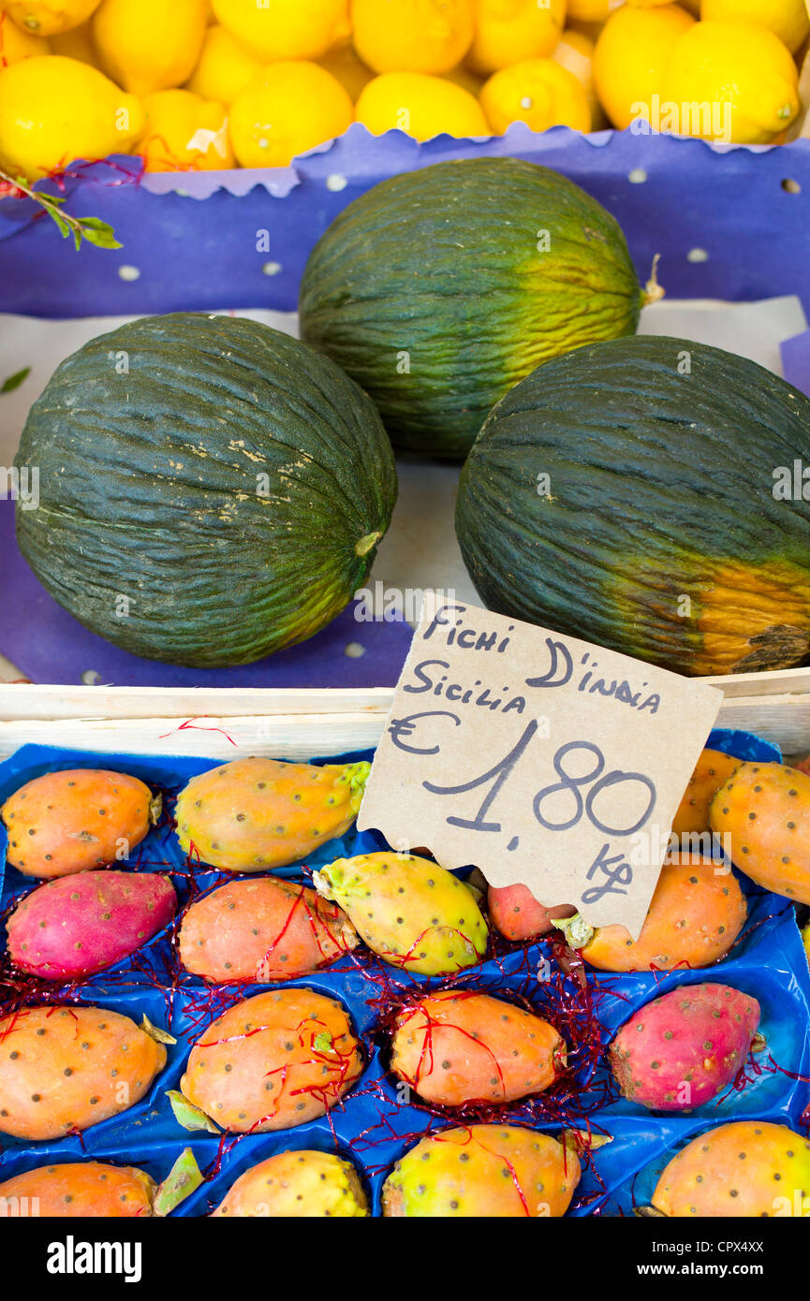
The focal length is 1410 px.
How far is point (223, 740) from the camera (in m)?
0.65
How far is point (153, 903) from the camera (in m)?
0.61
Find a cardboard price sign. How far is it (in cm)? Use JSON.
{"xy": [537, 760], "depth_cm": 59.7}
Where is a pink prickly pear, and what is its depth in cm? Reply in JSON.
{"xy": [87, 921], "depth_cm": 59.9}
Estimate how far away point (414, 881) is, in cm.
59.7
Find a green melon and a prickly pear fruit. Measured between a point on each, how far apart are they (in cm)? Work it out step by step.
Green melon: at (203, 488), depth: about 68.3 cm
Prickly pear fruit: at (482, 1175), depth: about 54.0 cm
Difference across the image: about 30.7 cm
Depth difference = 68.3 - 54.0 = 14.3 cm
Straight-line distance = sqrt(difference across the image^2 + depth difference^2) = sqrt(30.7^2 + 14.3^2) = 33.9 cm
